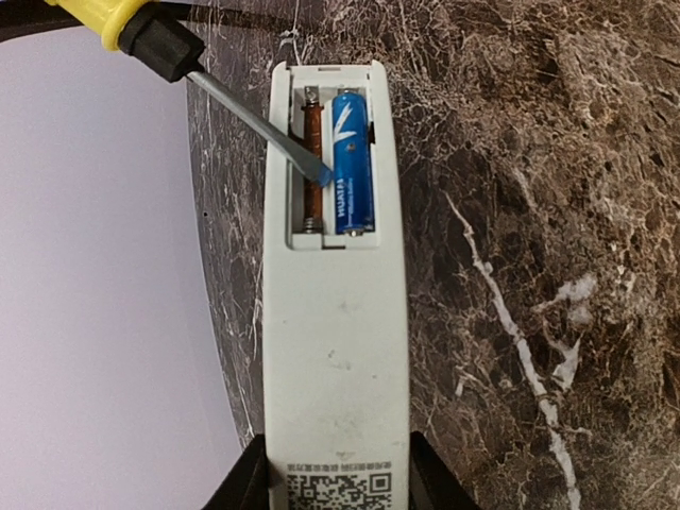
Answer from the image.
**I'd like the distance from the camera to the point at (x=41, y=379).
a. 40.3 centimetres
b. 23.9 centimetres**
a. 40.3 centimetres

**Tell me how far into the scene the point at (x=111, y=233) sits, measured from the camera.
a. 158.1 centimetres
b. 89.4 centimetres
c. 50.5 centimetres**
c. 50.5 centimetres

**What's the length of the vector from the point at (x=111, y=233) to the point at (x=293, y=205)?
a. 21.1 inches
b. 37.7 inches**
a. 21.1 inches

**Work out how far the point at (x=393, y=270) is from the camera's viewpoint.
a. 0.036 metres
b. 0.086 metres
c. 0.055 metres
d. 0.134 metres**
b. 0.086 metres

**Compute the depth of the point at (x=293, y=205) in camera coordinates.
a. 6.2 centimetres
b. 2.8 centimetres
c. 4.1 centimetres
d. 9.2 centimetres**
d. 9.2 centimetres

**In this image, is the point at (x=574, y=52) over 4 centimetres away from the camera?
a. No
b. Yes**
b. Yes

